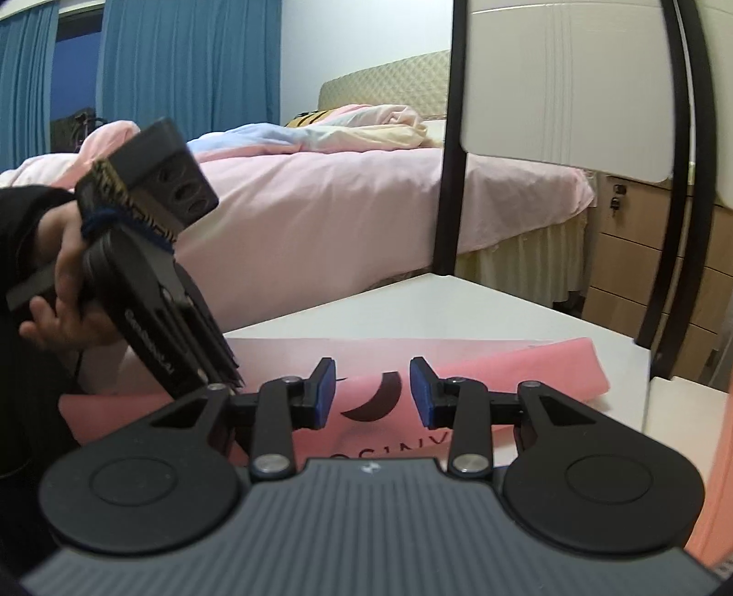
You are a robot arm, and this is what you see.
What depth does the camera see the surface at (112, 303) at?
That's 0.123 meters.
Need the farther of the surface at (315, 117) and the surface at (383, 257) from the camera.
The more distant is the surface at (315, 117).
Looking at this photo, what's the depth of the surface at (319, 9)?
About 2.111 meters from the camera.
